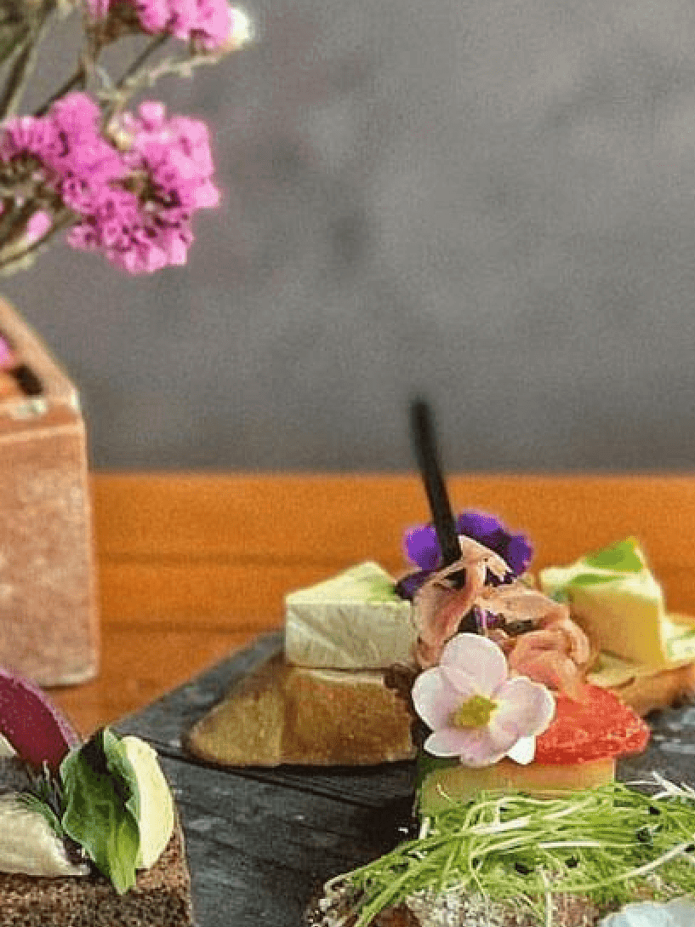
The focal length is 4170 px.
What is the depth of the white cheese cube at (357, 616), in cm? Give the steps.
Opposite edges: (283, 616), (414, 616)
Actual size ≈ 2.5 cm
Apparent size = 414 − 283 = 131 px
Distance from the camera = focal length × actual size ÷ apparent size = 4170 × 2.5 ÷ 131 = 79.6 cm
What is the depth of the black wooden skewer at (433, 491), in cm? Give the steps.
Opposite edges: (417, 394), (450, 565)
Actual size ≈ 3.1 cm
Apparent size = √((450 − 417)² + (565 − 394)²) = 174 px
Distance from the camera = focal length × actual size ÷ apparent size = 4170 × 3.1 ÷ 174 = 74.3 cm
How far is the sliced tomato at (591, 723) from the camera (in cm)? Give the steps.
Opposite edges: (537, 739), (649, 739)
Actual size ≈ 2.0 cm
Apparent size = 649 − 537 = 112 px
Distance from the camera = focal length × actual size ÷ apparent size = 4170 × 2.0 ÷ 112 = 74.5 cm
